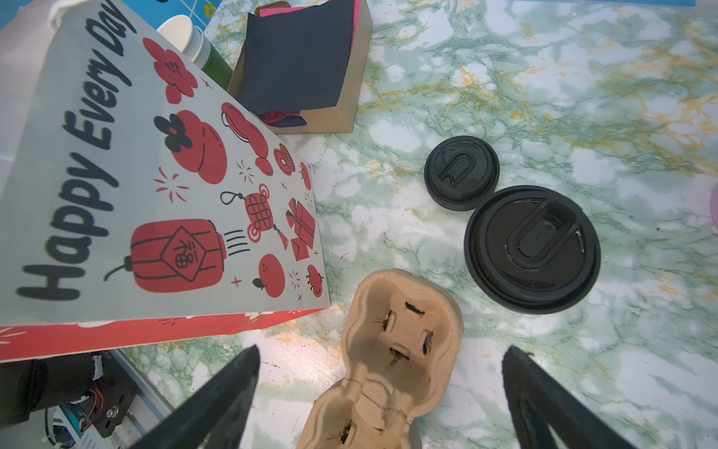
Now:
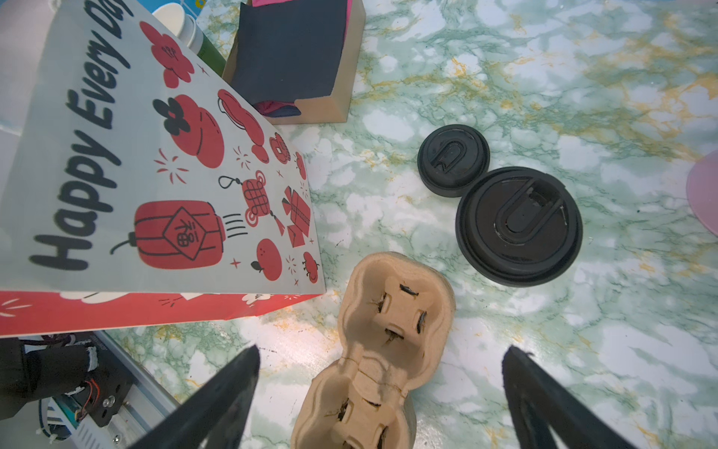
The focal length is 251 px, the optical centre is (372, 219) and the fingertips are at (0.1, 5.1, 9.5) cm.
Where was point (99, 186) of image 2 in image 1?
[95, 210]
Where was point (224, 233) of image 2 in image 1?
[225, 251]
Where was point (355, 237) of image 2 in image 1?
[360, 250]
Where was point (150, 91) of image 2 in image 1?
[151, 108]
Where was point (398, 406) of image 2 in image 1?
[402, 434]
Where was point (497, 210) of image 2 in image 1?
[509, 232]
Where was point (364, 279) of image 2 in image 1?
[368, 297]
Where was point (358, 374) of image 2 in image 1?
[362, 397]
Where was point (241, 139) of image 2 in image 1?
[245, 152]
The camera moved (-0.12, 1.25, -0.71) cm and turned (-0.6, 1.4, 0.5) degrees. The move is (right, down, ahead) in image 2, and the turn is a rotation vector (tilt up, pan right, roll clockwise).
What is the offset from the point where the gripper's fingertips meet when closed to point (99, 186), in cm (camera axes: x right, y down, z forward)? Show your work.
Same point in image 1: (95, 210)
Lens distortion: small, but non-square pixels can throw off triangulation
Depth by eye ≈ 12.8 cm
Right of the camera = (x - centre x) * depth / focal length = (99 - 372) * 12.8 / 251 = -13.9 cm
Down from the camera = (y - centre y) * depth / focal length = (186 - 219) * 12.8 / 251 = -1.7 cm
Offset = (right, down, depth) - fingertips = (-13.9, -1.7, 12.8) - (0.1, 5.1, 9.5) = (-14.0, -6.8, 3.3) cm
Would the fingertips close on that exact spot? no
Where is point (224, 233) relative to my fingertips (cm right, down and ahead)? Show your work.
Same point in image 1: (225, 251)
Lens distortion: small, but non-square pixels can throw off triangulation
Depth by eye ≈ 19.6 cm
Right of the camera ≈ -11.7 cm
Down from the camera ≈ 1.0 cm
Offset = (right, down, depth) - fingertips = (-11.7, 1.0, 19.6) - (0.1, 5.1, 9.5) = (-11.8, -4.1, 10.1) cm
Would the fingertips close on that exact spot? no
